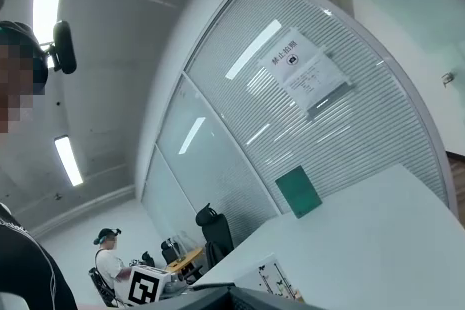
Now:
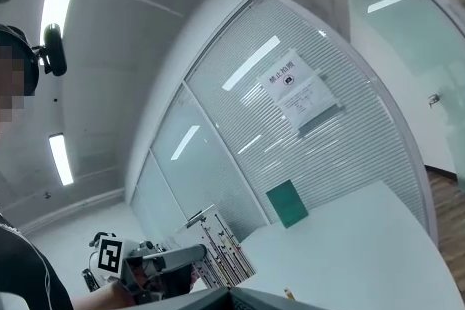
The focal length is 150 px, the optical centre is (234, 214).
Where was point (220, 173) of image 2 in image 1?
[227, 164]
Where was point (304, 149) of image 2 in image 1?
[315, 136]
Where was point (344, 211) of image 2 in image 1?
[361, 198]
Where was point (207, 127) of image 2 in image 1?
[212, 118]
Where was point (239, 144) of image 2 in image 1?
[246, 134]
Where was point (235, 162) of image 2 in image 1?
[243, 153]
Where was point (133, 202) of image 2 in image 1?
[144, 198]
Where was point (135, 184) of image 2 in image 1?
[144, 180]
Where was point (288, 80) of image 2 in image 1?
[292, 60]
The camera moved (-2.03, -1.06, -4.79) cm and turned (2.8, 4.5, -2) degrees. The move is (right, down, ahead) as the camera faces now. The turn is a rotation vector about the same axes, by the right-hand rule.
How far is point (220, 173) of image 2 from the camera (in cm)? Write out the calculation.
Match in image 1: (227, 164)
Lens distortion: small
Corrected for the turn = (227, 164) rotated by (-2.8, -4.5, 2) degrees = (217, 171)
Parallax in x = 217 - 220 = -3 px, too small to triangulate
Estimated depth ≈ 142.2 cm
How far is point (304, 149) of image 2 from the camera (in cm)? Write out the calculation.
Match in image 1: (315, 136)
Lens distortion: too large to triangulate
Estimated depth ≈ 90.4 cm
